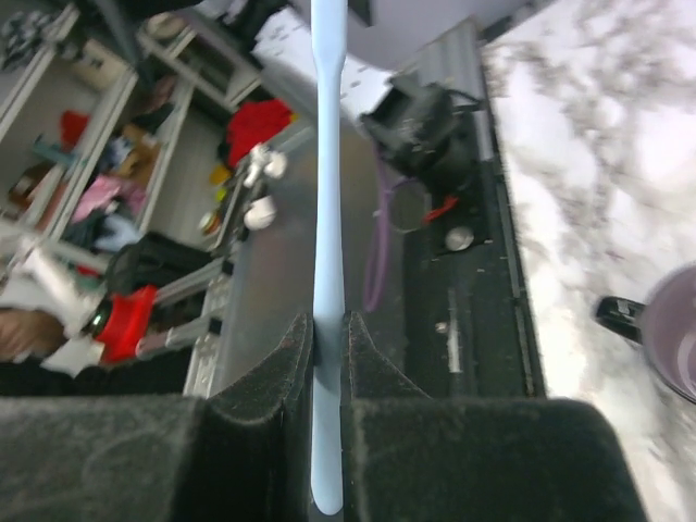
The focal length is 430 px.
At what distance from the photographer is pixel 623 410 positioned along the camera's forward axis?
1.030 feet

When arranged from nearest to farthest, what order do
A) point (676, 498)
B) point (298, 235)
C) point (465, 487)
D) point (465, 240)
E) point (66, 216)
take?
point (465, 487) < point (676, 498) < point (465, 240) < point (298, 235) < point (66, 216)

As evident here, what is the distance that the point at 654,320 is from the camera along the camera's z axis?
25.2 cm

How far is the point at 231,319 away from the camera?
0.74m

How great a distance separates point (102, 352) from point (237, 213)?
1.419 ft

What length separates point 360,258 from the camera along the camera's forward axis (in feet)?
1.89

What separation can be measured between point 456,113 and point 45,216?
191.4cm

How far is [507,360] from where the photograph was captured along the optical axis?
0.39 meters

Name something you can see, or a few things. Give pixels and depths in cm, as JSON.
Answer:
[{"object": "toothbrush handle", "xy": [328, 218], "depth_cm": 13.5}]

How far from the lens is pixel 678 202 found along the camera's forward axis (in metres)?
0.35

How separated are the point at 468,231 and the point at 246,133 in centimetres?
223.0

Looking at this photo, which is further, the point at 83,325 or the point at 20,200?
the point at 20,200

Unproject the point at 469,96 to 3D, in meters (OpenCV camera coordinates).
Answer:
(0.155, -0.220, 0.556)

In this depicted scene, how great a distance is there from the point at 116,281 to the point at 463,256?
5.293ft

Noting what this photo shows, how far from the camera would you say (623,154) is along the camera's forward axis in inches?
15.46

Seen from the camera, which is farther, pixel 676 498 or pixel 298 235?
pixel 298 235

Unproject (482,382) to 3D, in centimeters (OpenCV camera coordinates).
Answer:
(12.2, 11.0, 39.5)

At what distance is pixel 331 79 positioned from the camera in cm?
13.1
